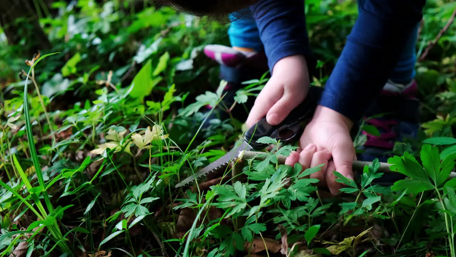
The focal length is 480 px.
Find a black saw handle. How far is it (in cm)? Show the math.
Position in the image: (287, 123)
Endpoints: (250, 144), (322, 89)
Span in pixels = √((322 - 250)² + (144 - 89)²) = 91 px
Physical span ≈ 11.7 cm
Depth = focal length × physical span / span in pixels = 480 × 11.7 / 91 = 61.7 cm
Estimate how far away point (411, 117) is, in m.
0.764
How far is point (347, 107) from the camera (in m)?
0.630
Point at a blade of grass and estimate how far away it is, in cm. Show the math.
Position in the image: (36, 162)
Endpoints: (32, 64), (63, 251)
Span in pixels = √((63 - 32)² + (251 - 64)²) = 190 px
Physical span ≈ 19.9 cm
Depth = focal length × physical span / span in pixels = 480 × 19.9 / 190 = 50.3 cm
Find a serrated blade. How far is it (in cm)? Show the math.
Position in the image: (216, 163)
Endpoints: (175, 187), (249, 145)
Span in pixels = √((249 - 175)² + (187 - 145)²) = 85 px
Physical span ≈ 9.9 cm
Depth = focal length × physical span / span in pixels = 480 × 9.9 / 85 = 55.9 cm
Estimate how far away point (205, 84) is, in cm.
89.1
